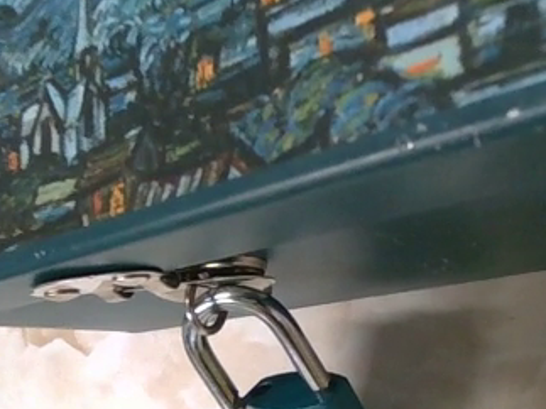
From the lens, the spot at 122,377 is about 18.9 centimetres away.
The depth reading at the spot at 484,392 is 11.8 centimetres.
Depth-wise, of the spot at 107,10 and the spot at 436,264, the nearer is the spot at 107,10.
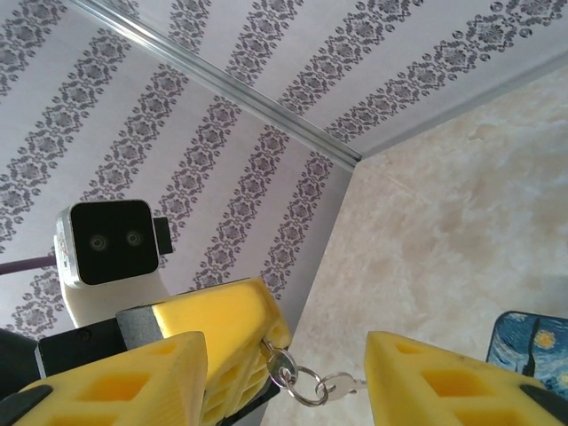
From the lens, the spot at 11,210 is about 63.7 centimetres away.
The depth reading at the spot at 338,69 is 64.8 centimetres.
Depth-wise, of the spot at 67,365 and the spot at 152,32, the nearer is the spot at 67,365.
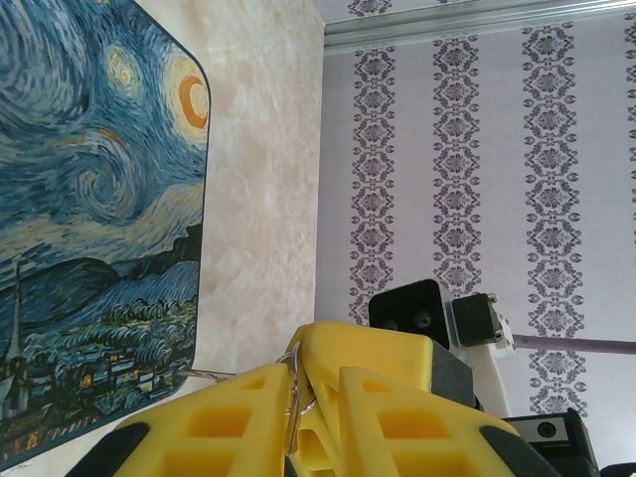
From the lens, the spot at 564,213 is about 56.8 centimetres away.
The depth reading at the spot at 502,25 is 61.6 centimetres.
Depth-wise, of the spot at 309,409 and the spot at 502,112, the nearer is the spot at 309,409.
